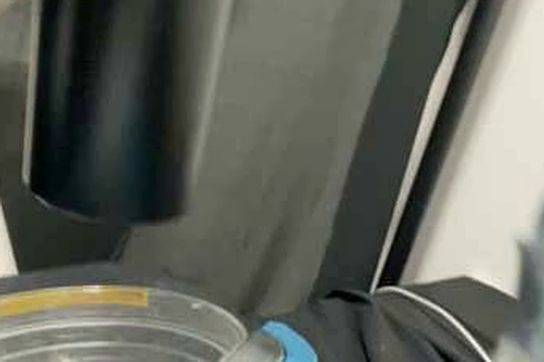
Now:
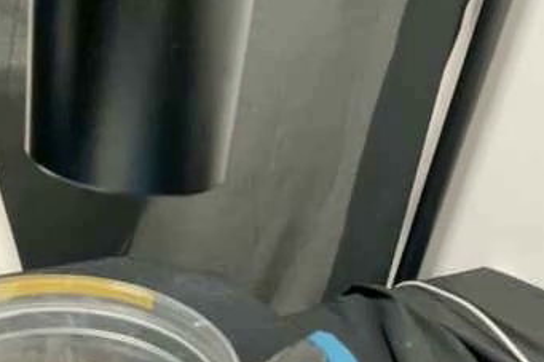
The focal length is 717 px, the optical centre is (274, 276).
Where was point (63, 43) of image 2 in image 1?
[56, 95]
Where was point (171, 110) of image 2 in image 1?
[143, 151]
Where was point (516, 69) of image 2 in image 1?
[500, 87]
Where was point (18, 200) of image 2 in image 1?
[16, 198]
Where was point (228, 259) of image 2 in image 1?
[218, 260]
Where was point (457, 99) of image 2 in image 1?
[443, 114]
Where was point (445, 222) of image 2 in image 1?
[429, 232]
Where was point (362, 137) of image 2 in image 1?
[351, 147]
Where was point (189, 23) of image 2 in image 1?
[159, 82]
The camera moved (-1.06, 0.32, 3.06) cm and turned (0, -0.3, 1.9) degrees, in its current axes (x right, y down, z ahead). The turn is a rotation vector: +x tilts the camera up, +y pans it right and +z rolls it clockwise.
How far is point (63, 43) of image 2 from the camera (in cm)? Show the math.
Same point in image 1: (56, 95)
Lens distortion: small
With the camera's turn undone = (56, 95) rotated by (0, 0.3, -1.9) degrees = (54, 103)
Disparity in y = 103 - 43 = 60 px
Pixels from centre = 103 - 276 = -173 px
Depth = (focal length × move down - pixels from centre × move ahead) / disparity = (717 × 0.32 - (-173) × 3.06) / 60 = (229.44 - (-529.38)) / 60 = 758.82 / 60 = 12.6 cm
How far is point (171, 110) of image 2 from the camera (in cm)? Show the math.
Same point in image 1: (143, 151)
Lens distortion: small
With the camera's turn undone = (143, 151) rotated by (0, 0.3, -1.9) degrees = (143, 155)
Disparity in y = 155 - 110 = 45 px
Pixels from centre = 155 - 276 = -121 px
Depth = (focal length × move down - pixels from centre × move ahead) / disparity = (717 × 0.32 - (-121) × 3.06) / 45 = (229.44 - (-370.26)) / 45 = 599.7 / 45 = 13.3 cm
